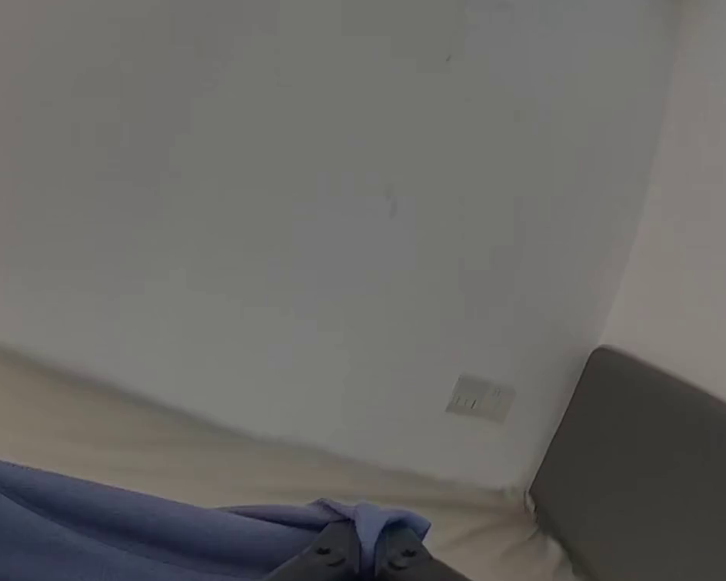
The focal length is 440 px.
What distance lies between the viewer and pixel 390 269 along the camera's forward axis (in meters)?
1.019

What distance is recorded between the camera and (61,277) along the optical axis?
90.9 cm

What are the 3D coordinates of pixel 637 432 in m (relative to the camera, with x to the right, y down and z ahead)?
(0.615, 0.299, 0.817)

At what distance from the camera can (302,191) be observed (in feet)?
3.171

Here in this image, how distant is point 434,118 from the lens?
98.3cm

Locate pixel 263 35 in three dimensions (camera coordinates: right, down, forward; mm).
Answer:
(-227, -598, 902)

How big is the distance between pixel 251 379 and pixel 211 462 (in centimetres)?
23.4

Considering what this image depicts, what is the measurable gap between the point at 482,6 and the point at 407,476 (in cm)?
123.7

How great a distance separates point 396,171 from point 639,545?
97.5 centimetres

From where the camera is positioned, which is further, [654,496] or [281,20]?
[281,20]

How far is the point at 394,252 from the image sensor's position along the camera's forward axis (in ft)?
3.327

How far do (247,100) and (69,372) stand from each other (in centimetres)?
78.9

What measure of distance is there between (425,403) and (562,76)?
3.086 feet

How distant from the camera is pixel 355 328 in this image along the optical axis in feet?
3.366

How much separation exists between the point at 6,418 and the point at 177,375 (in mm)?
420

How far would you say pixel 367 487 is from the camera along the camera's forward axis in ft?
3.125

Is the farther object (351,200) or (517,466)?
(517,466)

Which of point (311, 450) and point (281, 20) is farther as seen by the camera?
point (311, 450)

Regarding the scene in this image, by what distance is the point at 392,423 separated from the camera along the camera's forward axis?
107.4 centimetres

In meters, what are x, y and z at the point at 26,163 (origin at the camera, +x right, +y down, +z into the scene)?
(-0.825, -0.341, 0.856)

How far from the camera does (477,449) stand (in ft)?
3.674
